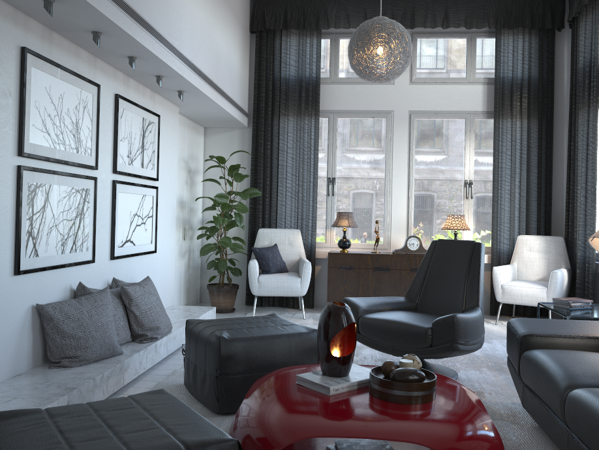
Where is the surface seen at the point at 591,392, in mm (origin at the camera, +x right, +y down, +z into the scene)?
(1024, 585, 2026)

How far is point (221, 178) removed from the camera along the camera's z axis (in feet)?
19.0

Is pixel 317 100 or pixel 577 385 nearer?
pixel 577 385

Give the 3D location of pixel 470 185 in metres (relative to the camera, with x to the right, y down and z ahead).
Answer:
(1.75, -0.40, 5.88)

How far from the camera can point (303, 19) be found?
5.95 meters

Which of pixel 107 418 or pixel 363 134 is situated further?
pixel 363 134

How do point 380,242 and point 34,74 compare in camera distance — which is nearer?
point 34,74

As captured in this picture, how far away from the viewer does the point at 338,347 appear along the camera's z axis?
2332mm

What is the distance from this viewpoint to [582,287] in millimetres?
5122

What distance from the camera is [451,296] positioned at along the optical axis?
3.68m

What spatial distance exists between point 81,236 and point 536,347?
253 centimetres

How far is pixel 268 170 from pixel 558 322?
3.63 metres

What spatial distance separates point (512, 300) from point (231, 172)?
287 cm

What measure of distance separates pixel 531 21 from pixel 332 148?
2.35m

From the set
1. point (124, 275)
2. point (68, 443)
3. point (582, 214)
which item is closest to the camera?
point (68, 443)

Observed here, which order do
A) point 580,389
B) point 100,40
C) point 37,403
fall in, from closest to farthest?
point 580,389
point 37,403
point 100,40

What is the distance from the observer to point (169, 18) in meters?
3.65

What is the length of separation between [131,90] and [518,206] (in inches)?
153

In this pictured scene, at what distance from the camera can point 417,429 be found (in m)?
1.84

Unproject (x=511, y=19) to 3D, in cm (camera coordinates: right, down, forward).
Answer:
(214, -207, 574)

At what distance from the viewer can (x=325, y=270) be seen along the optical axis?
6116 mm

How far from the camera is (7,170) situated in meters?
2.69

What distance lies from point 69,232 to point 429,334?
206cm
